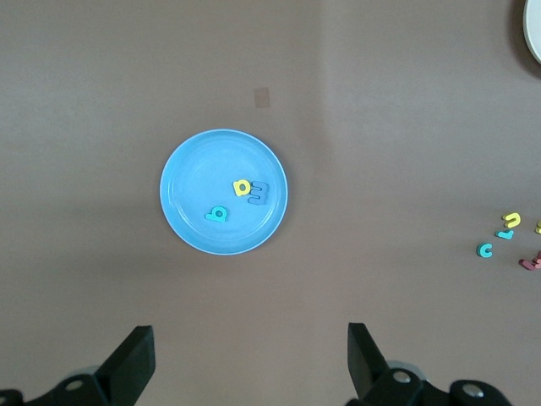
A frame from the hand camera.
What forward advance puts the fingertips level with the blue plate @ (224,182)?

37.1 cm

how far left-right is the blue plate @ (224,182) relative to the hand

left: 6.9 cm

